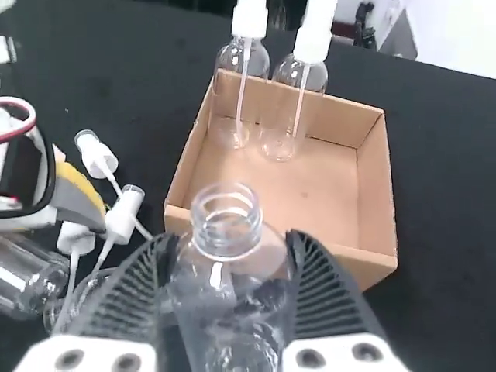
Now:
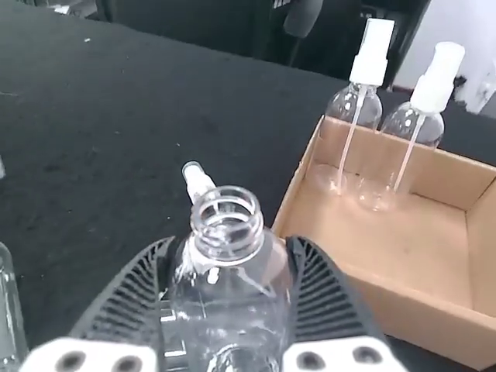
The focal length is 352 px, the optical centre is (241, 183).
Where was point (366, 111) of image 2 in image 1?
[254, 64]
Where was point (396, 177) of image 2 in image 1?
[293, 124]
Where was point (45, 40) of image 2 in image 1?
out of view
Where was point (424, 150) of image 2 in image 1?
[313, 96]
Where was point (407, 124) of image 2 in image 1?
[293, 76]
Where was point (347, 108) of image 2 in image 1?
[235, 62]
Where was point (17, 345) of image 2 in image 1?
out of view
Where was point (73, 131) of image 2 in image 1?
out of view
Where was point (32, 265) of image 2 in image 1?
out of view
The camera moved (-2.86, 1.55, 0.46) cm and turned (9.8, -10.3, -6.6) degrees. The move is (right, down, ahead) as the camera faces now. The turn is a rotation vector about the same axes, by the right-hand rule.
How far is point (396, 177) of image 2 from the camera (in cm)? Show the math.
Match in image 1: (293, 124)
Lens distortion: small
Corrected for the turn = (293, 124) rotated by (-9.8, 10.3, 6.6) degrees = (362, 194)
Parallax in x = 362 - 396 = -34 px
Pixels from centre = 362 - 241 = 121 px
Depth = (focal length × move right - pixels from centre × move ahead) / parallax = (352 × (-2.86) - 121 × 0.46) / (-34) = (-1006.72 - 55.66) / (-34) = -1062.38 / (-34) = 31.2 cm
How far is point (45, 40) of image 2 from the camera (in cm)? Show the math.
Match in image 1: out of view, so can't triangulate
Depth ≈ 42.6 cm
